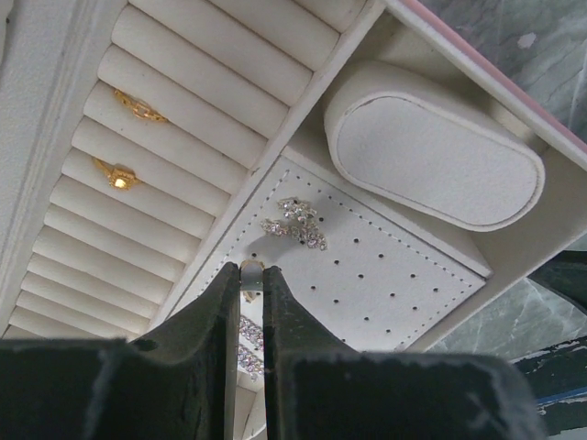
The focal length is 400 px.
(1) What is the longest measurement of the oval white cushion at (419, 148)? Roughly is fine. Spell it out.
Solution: Seven centimetres
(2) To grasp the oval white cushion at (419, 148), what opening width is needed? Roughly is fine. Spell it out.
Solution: Four centimetres
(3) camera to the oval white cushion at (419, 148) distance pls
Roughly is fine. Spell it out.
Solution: Twelve centimetres
